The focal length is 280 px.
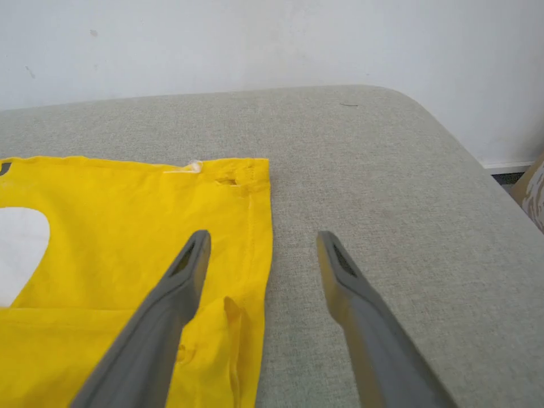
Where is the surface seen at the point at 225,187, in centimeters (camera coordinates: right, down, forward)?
(-3.5, -1.3, 21.1)

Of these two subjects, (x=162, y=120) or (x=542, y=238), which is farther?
(x=162, y=120)

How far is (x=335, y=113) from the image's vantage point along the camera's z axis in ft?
1.046

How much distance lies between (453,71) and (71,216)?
0.614 metres

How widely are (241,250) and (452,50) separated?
0.528 m

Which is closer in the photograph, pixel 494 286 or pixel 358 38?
pixel 494 286

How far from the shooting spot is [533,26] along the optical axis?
452 millimetres

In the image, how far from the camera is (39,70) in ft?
1.369

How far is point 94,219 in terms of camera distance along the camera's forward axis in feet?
0.627

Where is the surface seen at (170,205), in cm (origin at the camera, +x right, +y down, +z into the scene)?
(-7.4, 0.1, 20.1)

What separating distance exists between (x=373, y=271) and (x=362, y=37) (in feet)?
1.355

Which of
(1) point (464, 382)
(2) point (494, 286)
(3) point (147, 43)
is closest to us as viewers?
(1) point (464, 382)

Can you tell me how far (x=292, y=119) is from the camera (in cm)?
30.2

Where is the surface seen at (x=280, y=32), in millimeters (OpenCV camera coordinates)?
(13, -264, 423)

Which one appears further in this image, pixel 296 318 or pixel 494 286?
pixel 494 286

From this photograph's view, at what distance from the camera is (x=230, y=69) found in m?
0.455

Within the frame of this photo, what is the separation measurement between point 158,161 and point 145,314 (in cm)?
19.3

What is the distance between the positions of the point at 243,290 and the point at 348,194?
0.380 feet

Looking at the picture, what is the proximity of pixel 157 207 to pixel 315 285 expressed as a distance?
12.3 centimetres

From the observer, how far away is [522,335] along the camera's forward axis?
16.3 cm

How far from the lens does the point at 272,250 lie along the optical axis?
185 millimetres

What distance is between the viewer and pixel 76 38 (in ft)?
1.288

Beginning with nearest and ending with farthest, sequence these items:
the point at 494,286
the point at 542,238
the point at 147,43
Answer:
the point at 494,286, the point at 542,238, the point at 147,43
